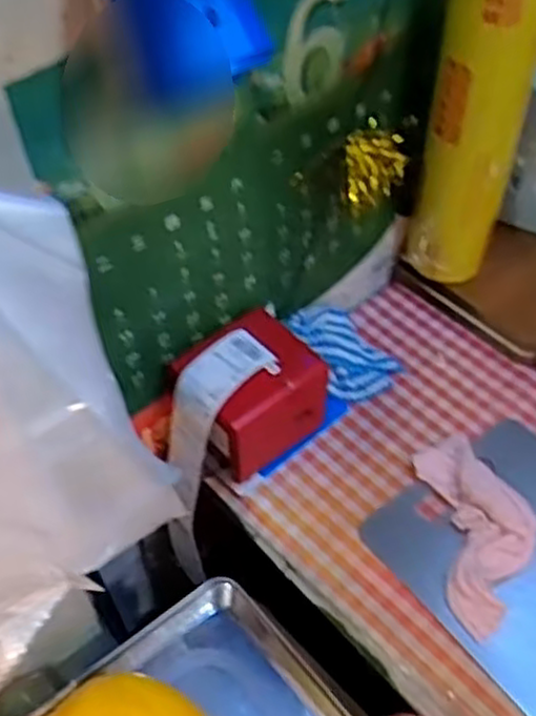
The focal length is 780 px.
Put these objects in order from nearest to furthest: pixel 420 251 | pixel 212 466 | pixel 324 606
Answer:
pixel 324 606 < pixel 212 466 < pixel 420 251

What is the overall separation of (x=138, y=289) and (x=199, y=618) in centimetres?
34.4

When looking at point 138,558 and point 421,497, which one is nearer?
point 421,497

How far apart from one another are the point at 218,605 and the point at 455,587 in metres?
0.242

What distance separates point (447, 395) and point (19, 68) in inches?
23.82

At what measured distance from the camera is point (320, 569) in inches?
31.11

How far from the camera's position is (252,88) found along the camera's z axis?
71.4 centimetres

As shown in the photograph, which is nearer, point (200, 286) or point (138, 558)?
point (200, 286)

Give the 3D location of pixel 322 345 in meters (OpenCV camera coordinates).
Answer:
(0.065, -0.014, 0.940)

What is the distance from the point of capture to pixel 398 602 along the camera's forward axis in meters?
0.760

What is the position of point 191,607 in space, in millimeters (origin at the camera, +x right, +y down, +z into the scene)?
(-80, 262, 803)

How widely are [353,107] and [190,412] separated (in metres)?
0.354

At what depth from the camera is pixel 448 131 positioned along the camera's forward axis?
2.820 ft

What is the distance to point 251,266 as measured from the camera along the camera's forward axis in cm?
84.1

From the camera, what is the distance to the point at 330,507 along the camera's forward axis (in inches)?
33.06

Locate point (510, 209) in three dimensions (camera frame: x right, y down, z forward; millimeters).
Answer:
(320, -195, 1057)

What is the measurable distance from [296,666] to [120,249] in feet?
1.420

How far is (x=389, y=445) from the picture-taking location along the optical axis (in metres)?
0.886

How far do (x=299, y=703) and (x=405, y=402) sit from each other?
1.213 feet

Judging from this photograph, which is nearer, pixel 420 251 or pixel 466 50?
pixel 466 50

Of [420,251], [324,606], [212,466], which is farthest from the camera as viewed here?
[420,251]

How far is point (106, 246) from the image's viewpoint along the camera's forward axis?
0.688m

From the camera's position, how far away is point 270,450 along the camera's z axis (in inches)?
32.53
